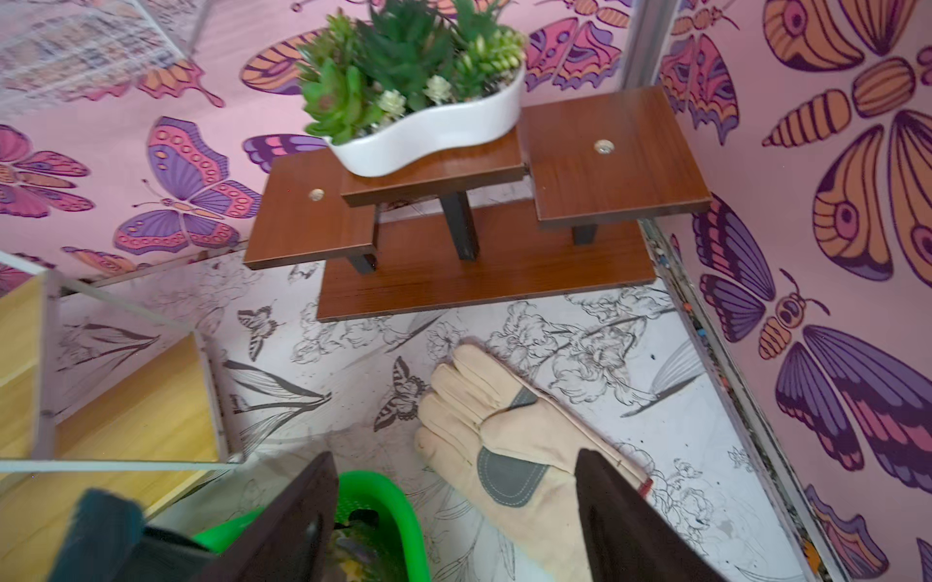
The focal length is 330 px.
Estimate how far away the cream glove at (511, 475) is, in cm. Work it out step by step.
Physical size ≈ 13.3 cm
Edge pixels: (482, 512), (563, 410)
Apparent size = √((563 - 482)² + (512 - 410)²) = 130 px
Depth = focal length · physical size / apparent size = 330 · 13.3 / 130 = 33.8 cm
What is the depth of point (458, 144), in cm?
26.1
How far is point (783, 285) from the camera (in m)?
0.314
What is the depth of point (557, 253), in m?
0.452
